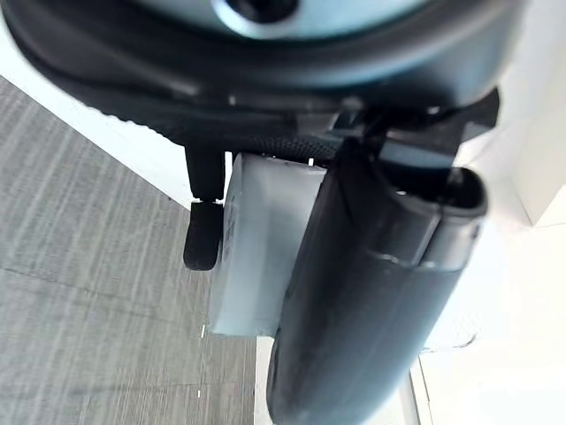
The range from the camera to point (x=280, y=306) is 8.5 centimetres.
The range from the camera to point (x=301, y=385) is 6.9 centimetres.
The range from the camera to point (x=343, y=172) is 5.5 centimetres.
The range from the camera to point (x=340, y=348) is 6.1 centimetres.
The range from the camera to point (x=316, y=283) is 6.0 centimetres.
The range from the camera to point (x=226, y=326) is 8.9 centimetres.
